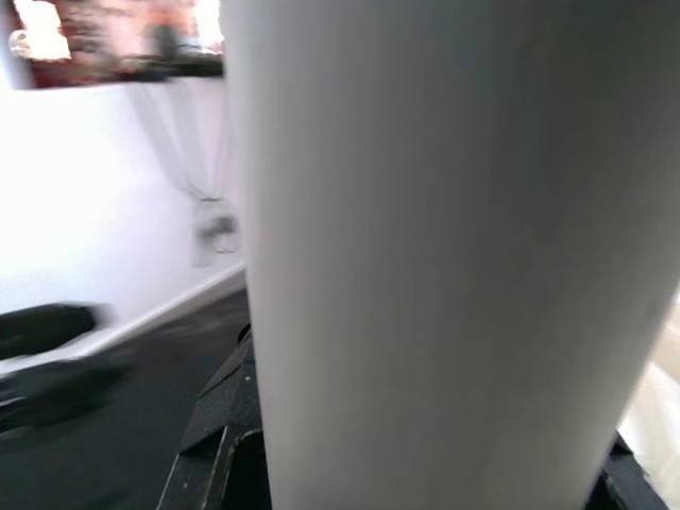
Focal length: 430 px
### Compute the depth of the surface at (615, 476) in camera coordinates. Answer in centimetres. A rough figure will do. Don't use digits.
six centimetres

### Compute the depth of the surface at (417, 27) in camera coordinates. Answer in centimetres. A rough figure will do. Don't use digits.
four centimetres

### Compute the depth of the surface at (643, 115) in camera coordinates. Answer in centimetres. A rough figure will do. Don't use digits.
four centimetres

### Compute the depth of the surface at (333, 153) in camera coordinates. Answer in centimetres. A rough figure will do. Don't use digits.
five centimetres

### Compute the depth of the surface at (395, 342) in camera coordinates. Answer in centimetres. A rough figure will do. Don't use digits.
five centimetres

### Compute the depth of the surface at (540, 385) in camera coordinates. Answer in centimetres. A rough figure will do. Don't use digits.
five centimetres

